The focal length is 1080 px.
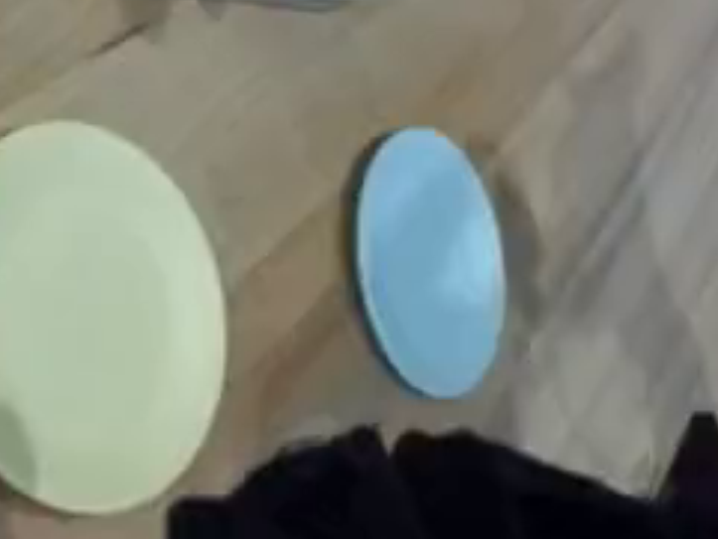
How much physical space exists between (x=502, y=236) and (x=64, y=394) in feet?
0.960

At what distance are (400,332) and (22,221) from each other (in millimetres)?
191

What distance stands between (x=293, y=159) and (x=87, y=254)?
118 millimetres

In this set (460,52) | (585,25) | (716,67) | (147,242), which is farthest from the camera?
(716,67)

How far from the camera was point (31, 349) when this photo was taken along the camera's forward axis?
29.5cm

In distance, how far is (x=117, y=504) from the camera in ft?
1.020

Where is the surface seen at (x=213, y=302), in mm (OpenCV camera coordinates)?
(-48, 11, 357)

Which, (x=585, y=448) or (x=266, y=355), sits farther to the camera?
(x=585, y=448)

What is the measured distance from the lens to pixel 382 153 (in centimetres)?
45.5

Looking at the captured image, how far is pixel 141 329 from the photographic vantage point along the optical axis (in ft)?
1.098

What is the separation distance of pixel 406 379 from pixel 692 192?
396mm

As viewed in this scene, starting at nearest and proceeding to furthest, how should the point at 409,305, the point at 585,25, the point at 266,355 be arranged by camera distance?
the point at 266,355 < the point at 409,305 < the point at 585,25

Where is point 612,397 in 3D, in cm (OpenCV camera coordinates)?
(13.6, 7.2, 63.2)

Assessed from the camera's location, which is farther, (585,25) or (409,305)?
(585,25)

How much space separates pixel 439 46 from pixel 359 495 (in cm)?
37.8

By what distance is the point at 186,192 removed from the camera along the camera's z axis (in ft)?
1.194

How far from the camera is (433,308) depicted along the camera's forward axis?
0.476m

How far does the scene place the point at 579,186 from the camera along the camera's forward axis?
24.77 inches

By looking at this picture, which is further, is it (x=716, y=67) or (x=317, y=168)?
(x=716, y=67)

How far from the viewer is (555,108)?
0.616m

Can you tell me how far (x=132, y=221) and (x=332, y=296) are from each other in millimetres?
109

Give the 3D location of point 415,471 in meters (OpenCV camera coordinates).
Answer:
(0.009, 0.033, 0.181)

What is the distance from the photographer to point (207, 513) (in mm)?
163
